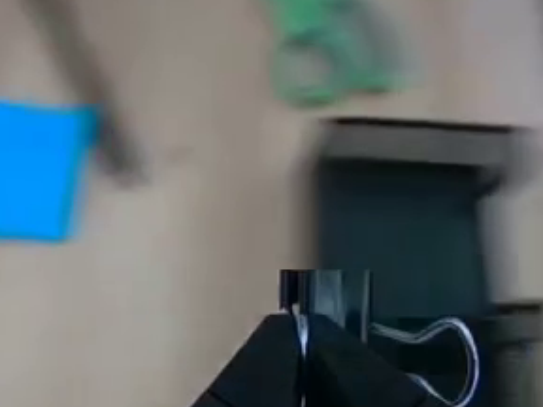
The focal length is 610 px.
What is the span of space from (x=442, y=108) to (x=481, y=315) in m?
0.126

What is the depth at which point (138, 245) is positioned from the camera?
1.018ft

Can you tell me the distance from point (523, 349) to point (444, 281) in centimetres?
5.3

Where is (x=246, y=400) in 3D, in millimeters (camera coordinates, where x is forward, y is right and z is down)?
(70, -3, 23)

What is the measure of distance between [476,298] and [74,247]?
214mm

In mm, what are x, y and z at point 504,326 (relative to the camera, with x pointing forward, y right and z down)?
(329, 122, 66)

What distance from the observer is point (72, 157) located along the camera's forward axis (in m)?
0.318

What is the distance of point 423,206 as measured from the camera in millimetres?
350

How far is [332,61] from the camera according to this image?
372 mm

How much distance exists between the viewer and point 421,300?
0.329 meters

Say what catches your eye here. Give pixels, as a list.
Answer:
- small black binder clip (329, 293)

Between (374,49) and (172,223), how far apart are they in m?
0.167

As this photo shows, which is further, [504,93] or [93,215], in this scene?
[504,93]

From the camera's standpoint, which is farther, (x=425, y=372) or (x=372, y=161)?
(x=372, y=161)

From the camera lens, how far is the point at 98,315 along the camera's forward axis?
29.3cm

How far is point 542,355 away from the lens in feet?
1.080

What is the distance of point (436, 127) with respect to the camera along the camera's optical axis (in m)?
0.355

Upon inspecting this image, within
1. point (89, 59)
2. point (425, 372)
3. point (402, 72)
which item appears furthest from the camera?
point (402, 72)
